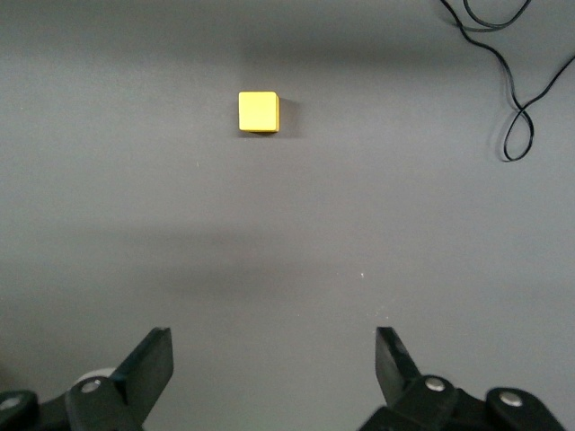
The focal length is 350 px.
Operator: Measure the width of the small yellow cube from the image. Answer in m.
Robot: 0.05 m
